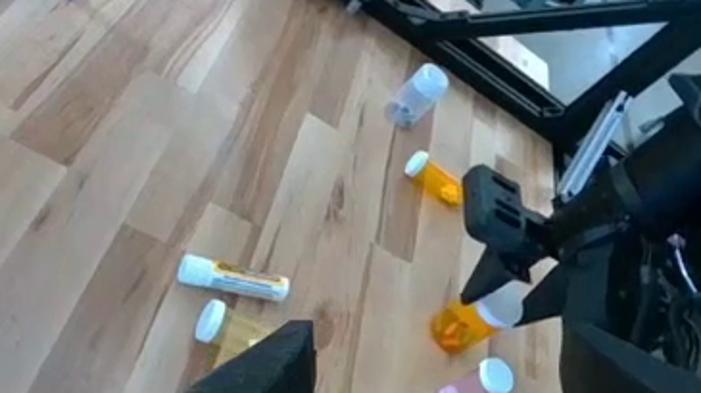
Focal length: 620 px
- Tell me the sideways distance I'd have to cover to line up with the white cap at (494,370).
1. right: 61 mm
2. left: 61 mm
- 1. right: 61 mm
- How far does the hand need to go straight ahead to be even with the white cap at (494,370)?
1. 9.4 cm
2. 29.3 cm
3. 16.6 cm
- 2. 29.3 cm
